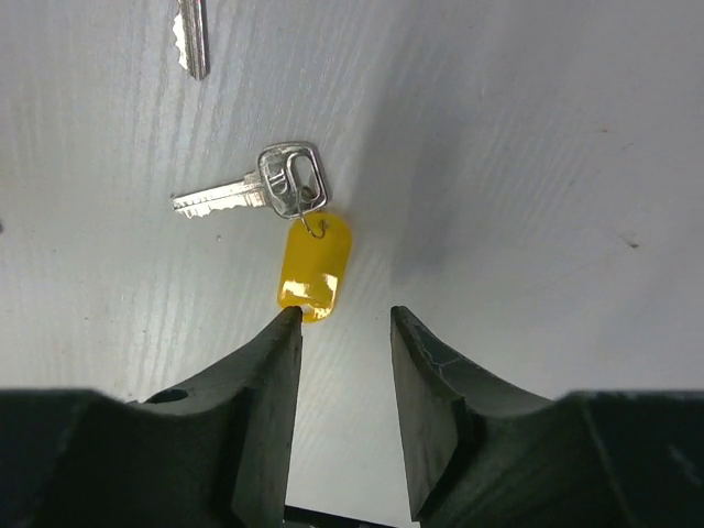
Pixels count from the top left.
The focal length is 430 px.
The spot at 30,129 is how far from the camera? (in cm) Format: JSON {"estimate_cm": 13.2}
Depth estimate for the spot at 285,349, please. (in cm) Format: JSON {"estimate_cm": 10.8}
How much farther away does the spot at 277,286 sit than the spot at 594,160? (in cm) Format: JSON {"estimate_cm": 2.8}
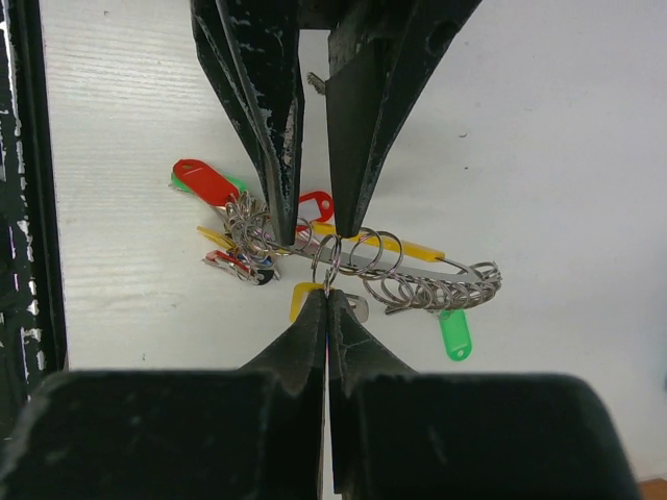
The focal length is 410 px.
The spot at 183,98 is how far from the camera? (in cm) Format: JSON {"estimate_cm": 24.8}
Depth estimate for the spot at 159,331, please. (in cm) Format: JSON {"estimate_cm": 26.5}
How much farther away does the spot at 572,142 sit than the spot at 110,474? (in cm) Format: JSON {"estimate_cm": 29.6}
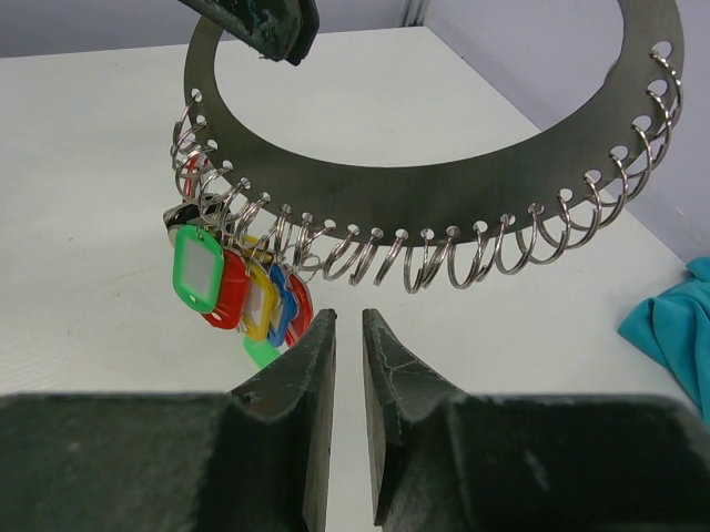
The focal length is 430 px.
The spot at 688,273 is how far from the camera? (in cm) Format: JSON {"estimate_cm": 51.8}
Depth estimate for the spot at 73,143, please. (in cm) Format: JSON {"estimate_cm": 45.2}
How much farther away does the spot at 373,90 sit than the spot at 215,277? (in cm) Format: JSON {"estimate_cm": 45.2}
